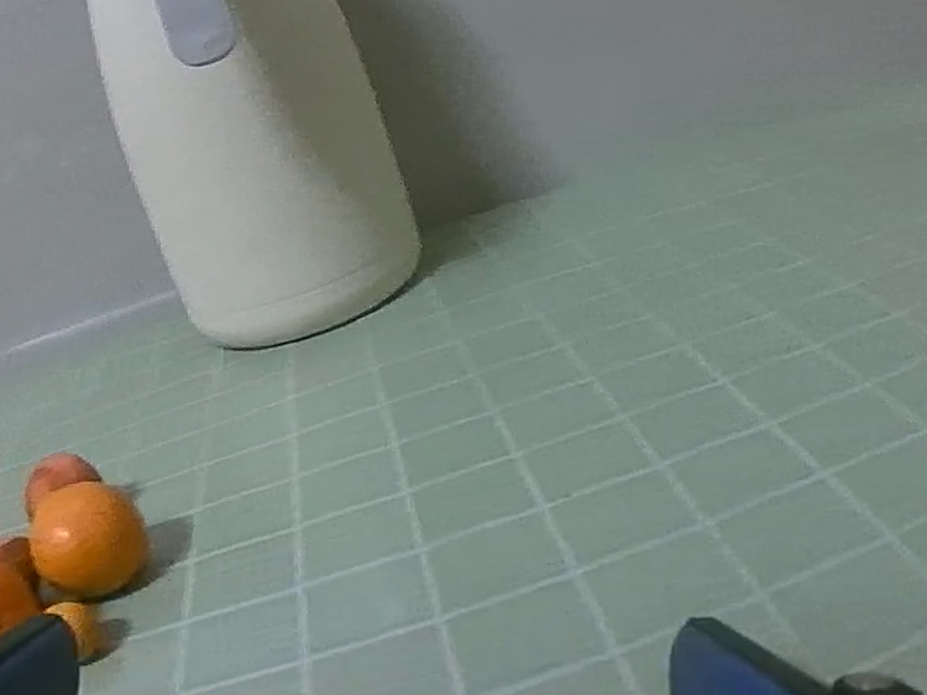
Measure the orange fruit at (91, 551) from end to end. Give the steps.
True size ≈ 3.7 cm
Opposite edges: (71, 484), (105, 595)
Apparent size = √((105 - 71)² + (595 - 484)²) = 116 px
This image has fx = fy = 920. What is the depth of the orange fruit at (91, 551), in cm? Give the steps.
Depth = focal length · true size / apparent size = 920 · 3.7 / 116 = 29.3 cm
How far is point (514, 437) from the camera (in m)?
0.302
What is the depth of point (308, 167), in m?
0.411
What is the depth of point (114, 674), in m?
0.253
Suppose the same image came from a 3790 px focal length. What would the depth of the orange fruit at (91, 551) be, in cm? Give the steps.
Depth = focal length · true size / apparent size = 3790 · 3.7 / 116 = 120.9 cm
